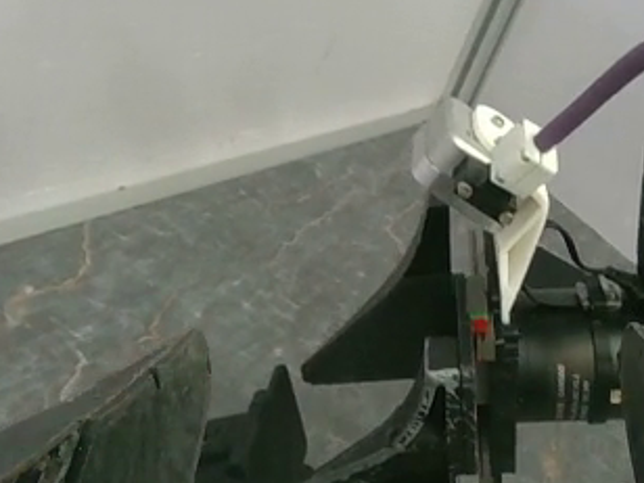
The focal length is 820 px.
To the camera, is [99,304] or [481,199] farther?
[99,304]

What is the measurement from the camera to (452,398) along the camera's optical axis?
0.28 metres

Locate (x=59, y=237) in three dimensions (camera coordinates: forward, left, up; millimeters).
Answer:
(582, 176, 3)

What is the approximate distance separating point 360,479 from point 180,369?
19.7 cm

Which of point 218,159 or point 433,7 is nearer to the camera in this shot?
point 218,159

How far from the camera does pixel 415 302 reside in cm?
38.9

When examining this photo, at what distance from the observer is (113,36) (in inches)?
22.06

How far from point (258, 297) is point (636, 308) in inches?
12.88

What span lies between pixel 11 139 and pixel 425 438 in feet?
1.26

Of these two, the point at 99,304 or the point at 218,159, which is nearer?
the point at 99,304

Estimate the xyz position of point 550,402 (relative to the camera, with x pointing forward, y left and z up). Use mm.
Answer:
(313, -90, -63)

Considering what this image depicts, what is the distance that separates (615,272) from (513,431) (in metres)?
0.08

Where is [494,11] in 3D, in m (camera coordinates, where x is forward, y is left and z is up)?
(0.823, -0.177, 0.235)

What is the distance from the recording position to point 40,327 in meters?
0.52

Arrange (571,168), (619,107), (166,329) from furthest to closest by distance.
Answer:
(571,168) > (619,107) > (166,329)

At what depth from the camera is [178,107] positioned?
25.40 inches

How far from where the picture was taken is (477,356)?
28.2 centimetres

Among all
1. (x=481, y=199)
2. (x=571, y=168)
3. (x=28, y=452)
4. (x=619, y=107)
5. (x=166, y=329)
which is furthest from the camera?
(x=571, y=168)

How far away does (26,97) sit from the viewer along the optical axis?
1.795ft

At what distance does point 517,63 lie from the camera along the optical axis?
0.84 m

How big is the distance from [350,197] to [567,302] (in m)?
0.40

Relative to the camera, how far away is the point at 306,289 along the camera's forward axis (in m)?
0.61

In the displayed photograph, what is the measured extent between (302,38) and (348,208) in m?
0.14
